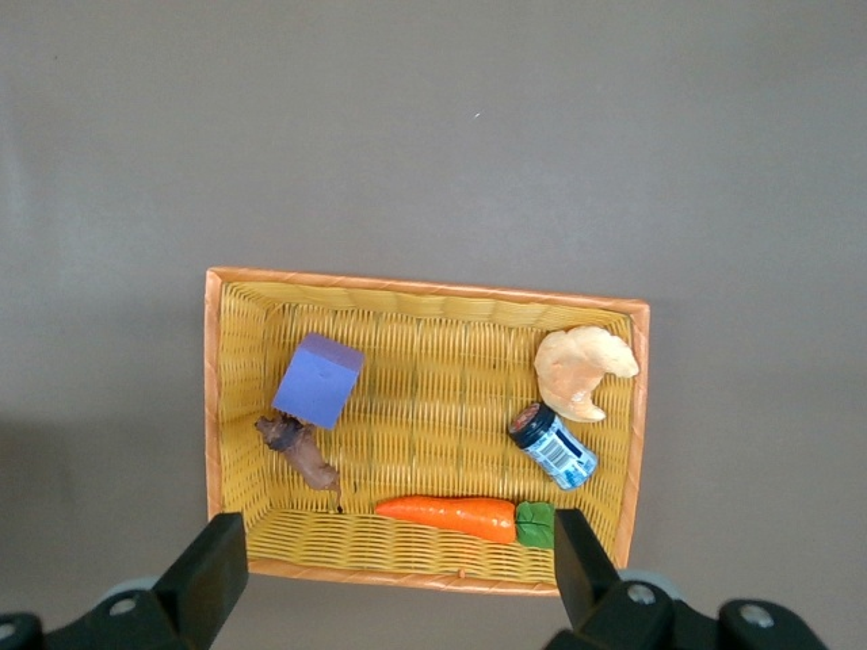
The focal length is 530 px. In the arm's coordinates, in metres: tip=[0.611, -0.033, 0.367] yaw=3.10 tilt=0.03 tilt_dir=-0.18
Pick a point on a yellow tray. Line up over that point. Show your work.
Yellow tray: pixel (421, 558)
Spot straight below the gripper: (433, 346)
Offset right in the picture ≈ -0.013 m
Offset up in the picture ≈ -0.204 m
Picture right, in the arm's axes = (cos(yaw), sin(yaw)) = (cos(3.10), sin(3.10)) = (-0.999, 0.042)
Picture up, in the arm's axes = (-sin(yaw), cos(yaw)) = (-0.042, -0.999)
Move = offset right × picture right + offset up × picture up = -0.013 × (-0.999, 0.042) + (-0.204) × (-0.042, -0.999) = (0.022, 0.203) m
New position = tip + move = (0.611, -0.033) + (0.022, 0.203) = (0.633, 0.170) m
Length of the move = √(0.022² + 0.203²) = 0.204 m
Lined up to begin with (within 0.02 m)? 0.204 ≥ 0.02, so no
